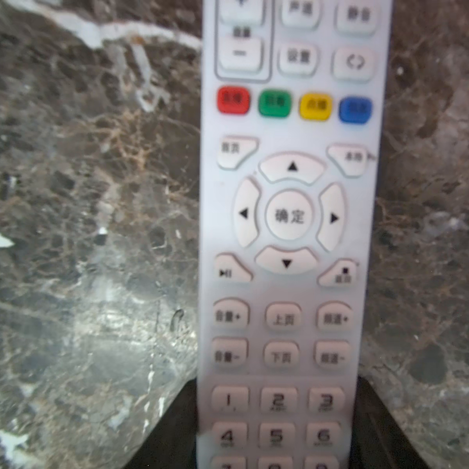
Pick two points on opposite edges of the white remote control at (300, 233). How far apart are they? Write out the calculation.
Real size ≈ 4.6 cm
Edges: (200, 232), (370, 235)
Apparent size = √((370 − 200)² + (235 − 232)²) = 170 px
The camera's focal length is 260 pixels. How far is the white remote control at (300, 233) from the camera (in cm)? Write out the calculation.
Distance from the camera = focal length × real size ÷ apparent size = 260 × 4.6 ÷ 170 = 7.0 cm
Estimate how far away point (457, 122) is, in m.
0.10
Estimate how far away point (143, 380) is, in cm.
10.7
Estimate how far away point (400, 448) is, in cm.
6.1
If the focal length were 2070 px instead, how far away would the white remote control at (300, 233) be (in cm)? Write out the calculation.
Distance from the camera = focal length × real size ÷ apparent size = 2070 × 4.6 ÷ 170 = 56.0 cm
